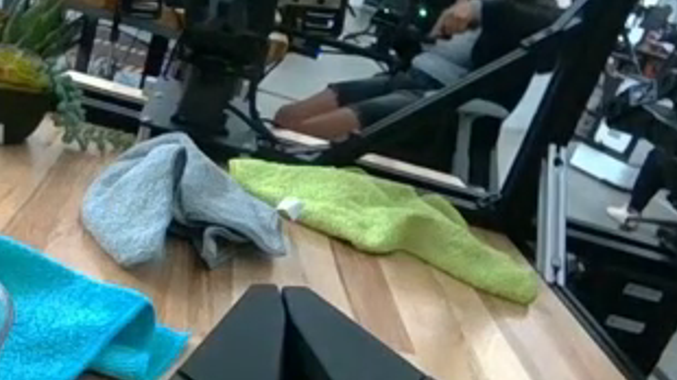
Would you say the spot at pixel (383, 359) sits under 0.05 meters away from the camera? Nope
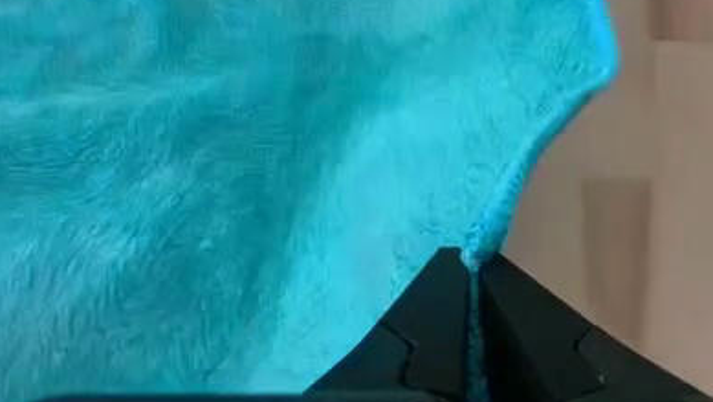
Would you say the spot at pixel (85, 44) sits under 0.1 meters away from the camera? Nope
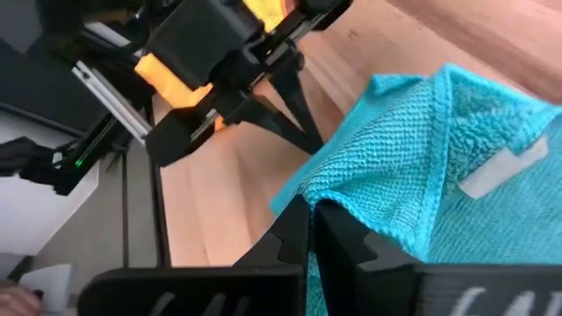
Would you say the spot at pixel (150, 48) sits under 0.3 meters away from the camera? Yep
